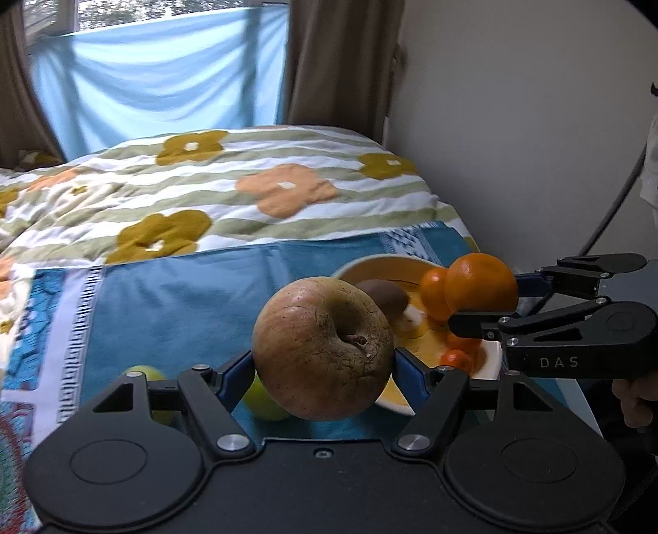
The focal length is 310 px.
how wide would u say the wrinkled apple at (323,349) is
Report lengths in cm. ~6.2 cm
Could you check which is nearer to the camera, the brown fruit at (383,294) or the wrinkled apple at (323,349)? the wrinkled apple
Give me the depth of the bowl at (378,263). Report lengths in cm. ~36.0 cm
